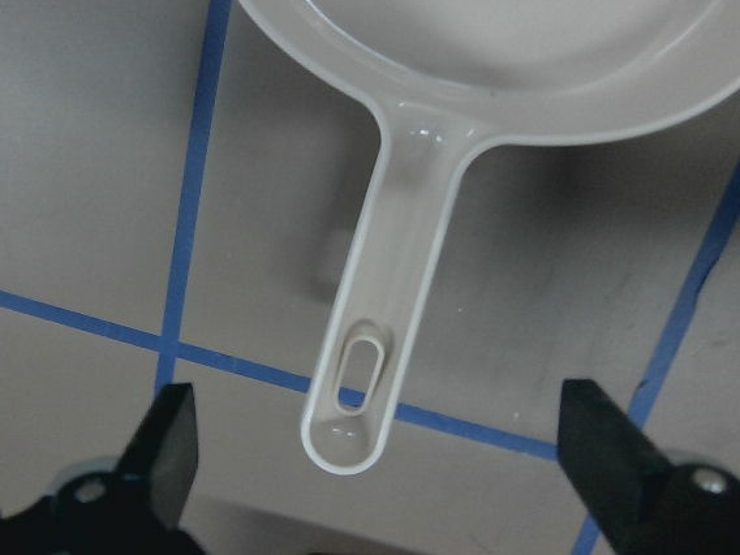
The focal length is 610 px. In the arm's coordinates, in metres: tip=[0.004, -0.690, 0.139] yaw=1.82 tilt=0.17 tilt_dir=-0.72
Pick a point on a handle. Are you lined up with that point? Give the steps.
Handle: pixel (425, 156)
Spot straight below the gripper: (393, 301)
Gap right in the picture ≈ 0.009 m
Gap up in the picture ≈ 0.047 m
Picture right, in the arm's axes = (cos(yaw), sin(yaw)) = (cos(1.82), sin(1.82)) = (-0.247, 0.969)
Picture up, in the arm's axes = (-sin(yaw), cos(yaw)) = (-0.969, -0.247)
Move = gap right × picture right + gap up × picture up = 0.009 × (-0.247, 0.969) + 0.047 × (-0.969, -0.247) = (-0.048, -0.003) m
New position = tip + move = (0.004, -0.690) + (-0.048, -0.003) = (-0.044, -0.693) m
Length of the move = √((-0.048)² + (-0.003)²) = 0.048 m
Lined up (within 0.02 m)? 0.048 ≥ 0.02, so no
